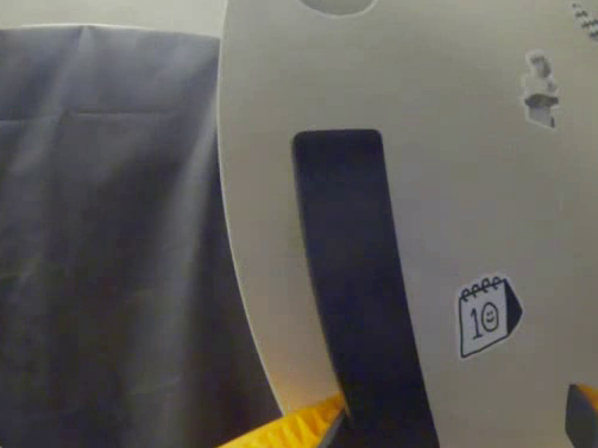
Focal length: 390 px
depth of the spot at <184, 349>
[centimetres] It's about 86.7cm away.
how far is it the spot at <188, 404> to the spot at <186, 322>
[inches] Just about 9.5in.
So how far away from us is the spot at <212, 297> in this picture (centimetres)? About 90.1cm from the camera.
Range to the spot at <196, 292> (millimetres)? Approximately 882mm.
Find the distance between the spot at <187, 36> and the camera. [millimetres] Maybe 998mm.
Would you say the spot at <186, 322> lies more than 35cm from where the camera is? yes
